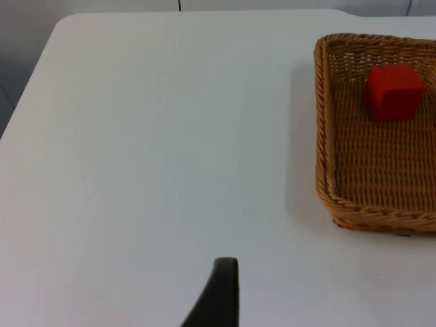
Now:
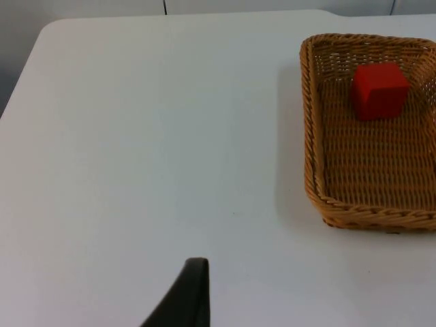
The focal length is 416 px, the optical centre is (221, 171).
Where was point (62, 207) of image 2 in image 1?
[73, 200]
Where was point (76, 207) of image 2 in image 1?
[88, 201]
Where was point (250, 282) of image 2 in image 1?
[258, 280]
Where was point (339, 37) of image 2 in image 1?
[354, 36]
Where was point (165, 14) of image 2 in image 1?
[178, 11]
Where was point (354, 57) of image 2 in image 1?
[368, 57]
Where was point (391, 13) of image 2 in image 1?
[407, 14]
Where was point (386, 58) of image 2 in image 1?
[401, 59]
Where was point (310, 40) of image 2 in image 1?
[324, 39]
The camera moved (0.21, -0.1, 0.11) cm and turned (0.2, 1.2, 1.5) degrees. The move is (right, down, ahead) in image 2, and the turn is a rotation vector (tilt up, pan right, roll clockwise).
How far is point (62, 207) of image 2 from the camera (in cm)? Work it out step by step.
In image 1: (73, 200)
Lens distortion: small
With the camera's turn undone = (73, 200) rotated by (-0.2, -1.2, -1.5) degrees = (64, 206)
Disparity in x = 64 - 62 = 2 px, too small to triangulate
Depth by eye ≈ 48.1 cm
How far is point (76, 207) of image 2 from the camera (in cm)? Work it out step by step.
In image 1: (88, 201)
Lens distortion: small
With the camera's turn undone = (88, 201) rotated by (-0.2, -1.2, -1.5) degrees = (79, 206)
Disparity in x = 79 - 76 = 3 px, too small to triangulate
Depth by eye ≈ 48.0 cm
